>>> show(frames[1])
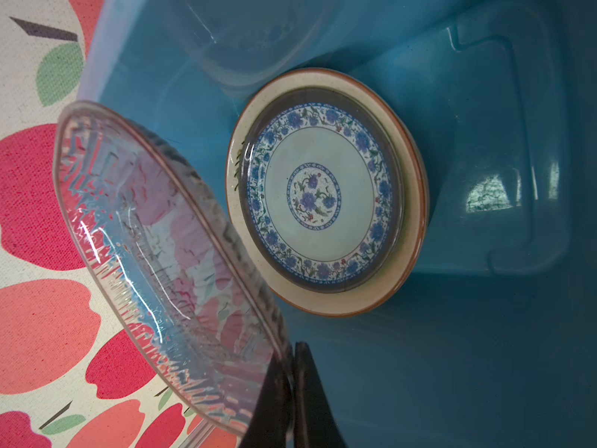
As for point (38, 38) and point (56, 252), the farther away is point (56, 252).
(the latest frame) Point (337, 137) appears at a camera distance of 19 cm.
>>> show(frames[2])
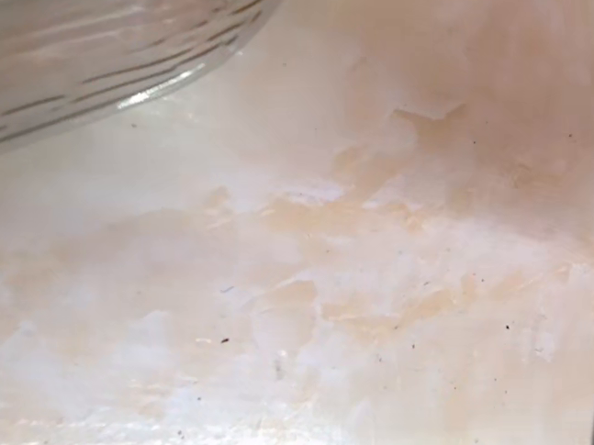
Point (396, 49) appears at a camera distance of 18 cm.
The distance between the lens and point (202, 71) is 16 cm.
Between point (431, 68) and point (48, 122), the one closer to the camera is point (48, 122).
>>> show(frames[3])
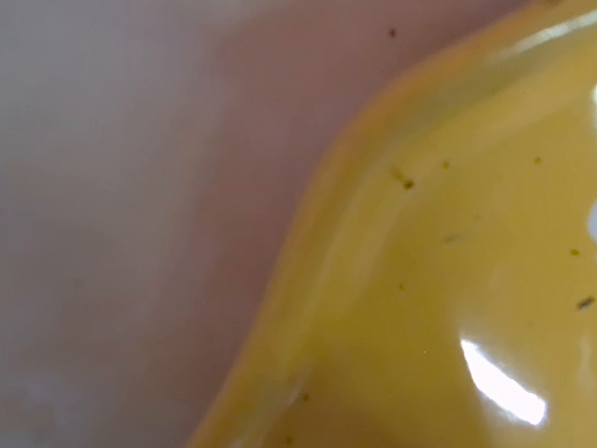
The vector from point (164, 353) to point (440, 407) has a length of 4 cm.
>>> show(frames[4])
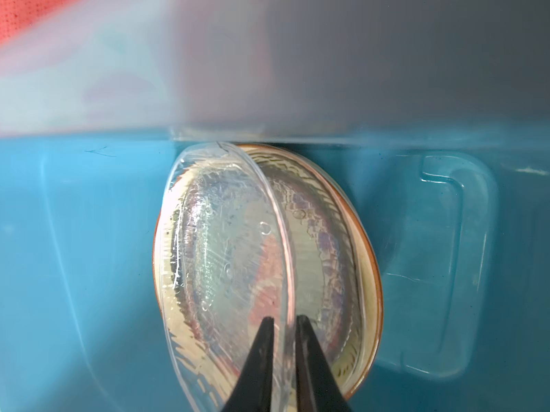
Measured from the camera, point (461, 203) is 16 cm away.
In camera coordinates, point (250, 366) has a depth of 7 cm.
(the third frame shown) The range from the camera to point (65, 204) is 7 cm.
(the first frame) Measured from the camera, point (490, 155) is 18 cm away.
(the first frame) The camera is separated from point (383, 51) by 19 cm.
